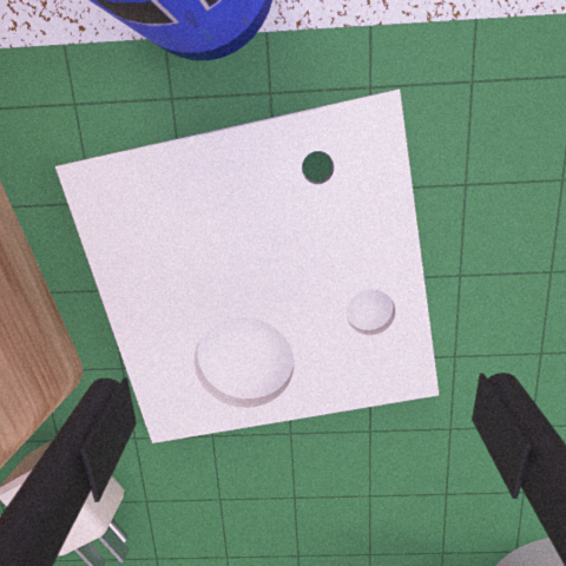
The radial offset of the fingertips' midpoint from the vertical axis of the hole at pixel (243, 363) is 2.9 cm.
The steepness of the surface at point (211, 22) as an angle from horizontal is 90 degrees.
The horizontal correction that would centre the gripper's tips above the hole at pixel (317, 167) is 5.3 cm.
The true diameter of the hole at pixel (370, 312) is 1.8 cm.
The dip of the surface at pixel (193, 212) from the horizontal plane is 0 degrees.
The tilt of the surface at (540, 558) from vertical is 0 degrees.
